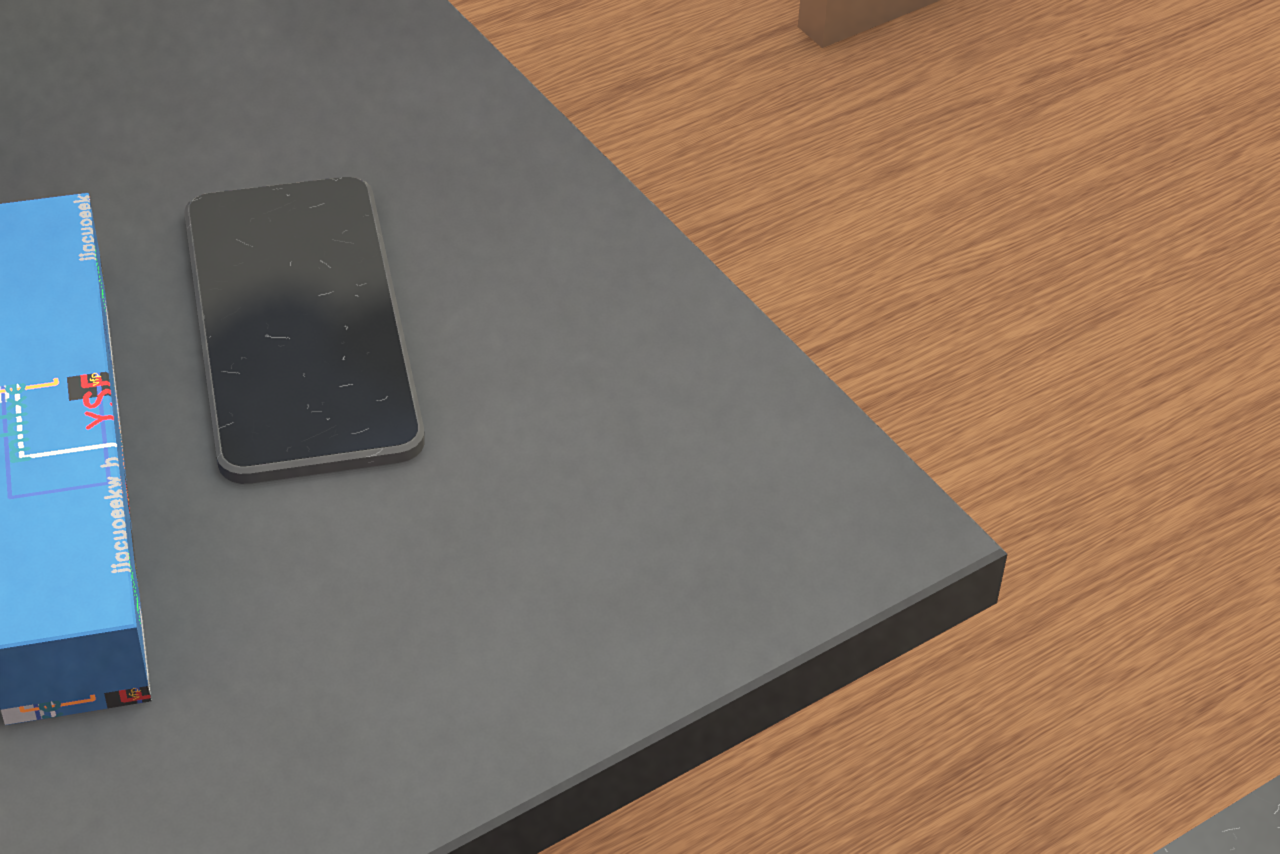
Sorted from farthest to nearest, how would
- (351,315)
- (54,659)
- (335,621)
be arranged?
1. (351,315)
2. (335,621)
3. (54,659)

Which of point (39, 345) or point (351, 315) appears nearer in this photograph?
point (39, 345)

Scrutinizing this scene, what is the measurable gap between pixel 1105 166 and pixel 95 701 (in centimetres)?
155.1

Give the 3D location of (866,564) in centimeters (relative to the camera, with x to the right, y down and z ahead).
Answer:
(7.5, 4.6, 78.4)

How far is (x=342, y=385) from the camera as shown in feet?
2.702

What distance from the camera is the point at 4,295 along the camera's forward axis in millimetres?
807

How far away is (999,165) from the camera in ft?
6.976

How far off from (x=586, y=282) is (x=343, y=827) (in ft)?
0.824

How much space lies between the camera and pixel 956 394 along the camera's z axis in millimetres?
1924

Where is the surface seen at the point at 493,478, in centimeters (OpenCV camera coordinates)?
(-5.0, 1.8, 80.6)

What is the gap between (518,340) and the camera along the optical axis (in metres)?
0.853

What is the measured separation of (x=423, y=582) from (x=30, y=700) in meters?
0.130

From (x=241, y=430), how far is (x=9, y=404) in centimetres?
7.9

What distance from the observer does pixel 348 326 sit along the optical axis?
0.844 metres

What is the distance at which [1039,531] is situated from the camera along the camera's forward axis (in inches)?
71.80

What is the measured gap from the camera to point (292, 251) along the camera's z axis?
0.870 m

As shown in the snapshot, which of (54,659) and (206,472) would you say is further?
(206,472)
